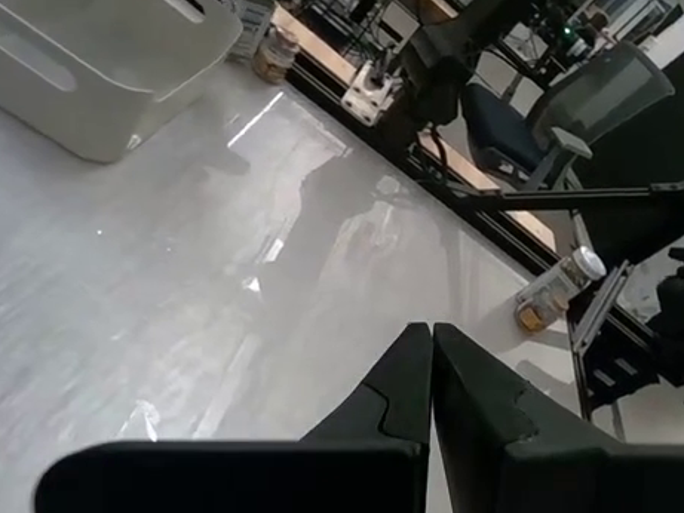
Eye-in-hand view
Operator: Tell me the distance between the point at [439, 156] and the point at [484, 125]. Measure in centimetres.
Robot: 140.3cm.
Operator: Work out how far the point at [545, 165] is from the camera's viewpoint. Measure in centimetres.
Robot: 196.2cm.
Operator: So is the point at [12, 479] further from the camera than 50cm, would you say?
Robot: No.
